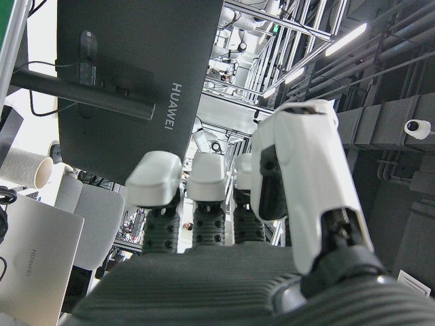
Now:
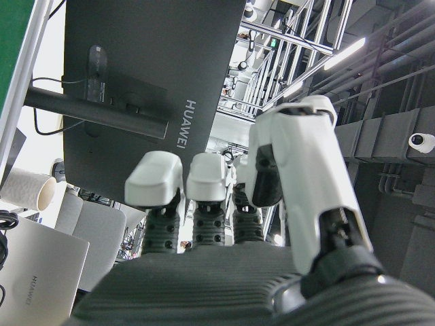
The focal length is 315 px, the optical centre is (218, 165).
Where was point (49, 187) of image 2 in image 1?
[46, 166]
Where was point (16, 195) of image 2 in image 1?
[15, 173]
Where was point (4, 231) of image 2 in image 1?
[5, 207]
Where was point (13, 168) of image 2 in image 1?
[12, 148]
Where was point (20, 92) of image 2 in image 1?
[7, 72]
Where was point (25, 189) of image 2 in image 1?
[23, 168]
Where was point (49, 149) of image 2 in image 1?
[45, 130]
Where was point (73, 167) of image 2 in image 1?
[68, 148]
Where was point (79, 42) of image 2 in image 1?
[70, 27]
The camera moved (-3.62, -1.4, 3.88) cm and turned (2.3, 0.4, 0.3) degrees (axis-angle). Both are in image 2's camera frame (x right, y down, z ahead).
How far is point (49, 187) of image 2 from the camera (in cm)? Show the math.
Match in image 1: (46, 166)
Lens distortion: small
Without the rotation = (46, 166) rotated by (-2.3, -0.4, -0.3) degrees = (43, 180)
Parallax in y = 180 - 187 = -7 px, too small to triangulate
Depth by eye ≈ 76.5 cm
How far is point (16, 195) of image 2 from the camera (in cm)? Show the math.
Match in image 1: (15, 173)
Lens distortion: small
Without the rotation = (15, 173) rotated by (-2.3, -0.4, -0.3) degrees = (12, 187)
Parallax in y = 187 - 195 = -8 px, too small to triangulate
Depth by eye ≈ 70.1 cm
